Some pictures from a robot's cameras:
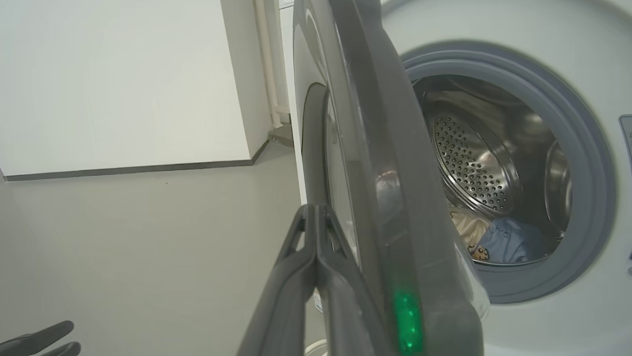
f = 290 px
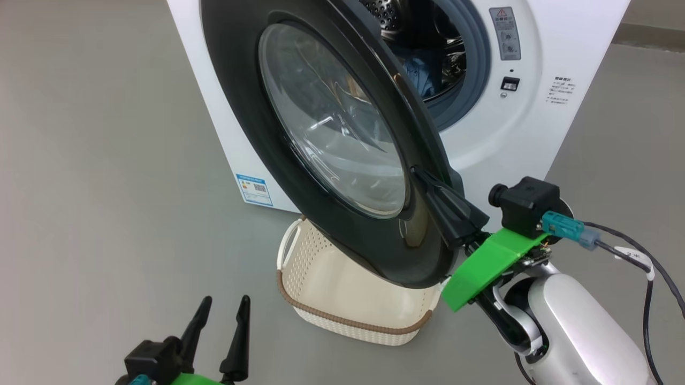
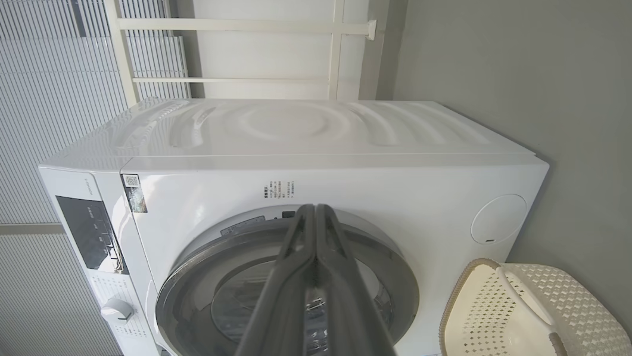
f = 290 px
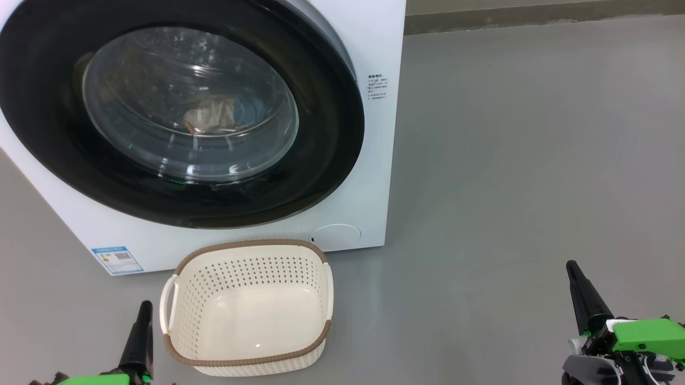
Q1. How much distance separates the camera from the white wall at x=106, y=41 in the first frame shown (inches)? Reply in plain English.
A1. Estimated at 60.2 inches.

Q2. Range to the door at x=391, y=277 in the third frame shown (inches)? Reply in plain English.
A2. The camera is 18.9 inches from the door at x=391, y=277 in the third frame shown.

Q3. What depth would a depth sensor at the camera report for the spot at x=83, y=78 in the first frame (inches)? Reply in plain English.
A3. The spot at x=83, y=78 in the first frame sits about 63.5 inches away.

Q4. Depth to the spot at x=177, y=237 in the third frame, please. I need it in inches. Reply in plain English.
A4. Somewhere near 18.6 inches.

